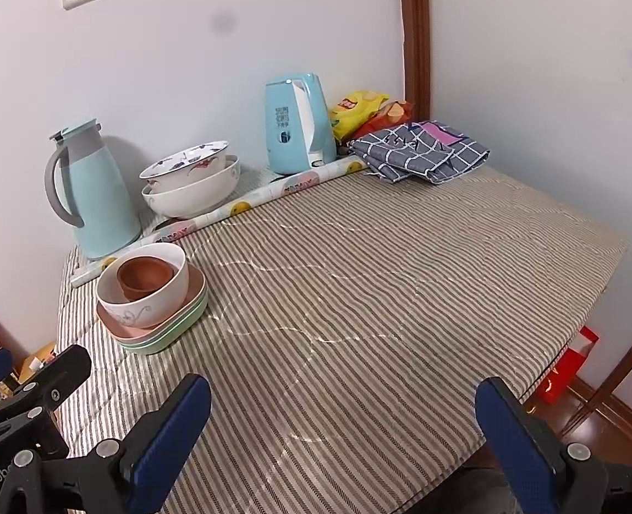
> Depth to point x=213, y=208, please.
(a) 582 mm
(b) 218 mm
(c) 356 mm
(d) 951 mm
a
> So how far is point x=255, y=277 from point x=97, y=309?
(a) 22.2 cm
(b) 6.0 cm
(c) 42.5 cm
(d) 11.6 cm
a
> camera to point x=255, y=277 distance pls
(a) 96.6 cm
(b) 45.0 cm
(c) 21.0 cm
b
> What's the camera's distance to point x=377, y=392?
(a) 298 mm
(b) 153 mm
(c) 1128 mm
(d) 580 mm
a
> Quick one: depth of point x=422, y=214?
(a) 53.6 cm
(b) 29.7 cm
a
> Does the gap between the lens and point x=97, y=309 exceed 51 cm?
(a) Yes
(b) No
b
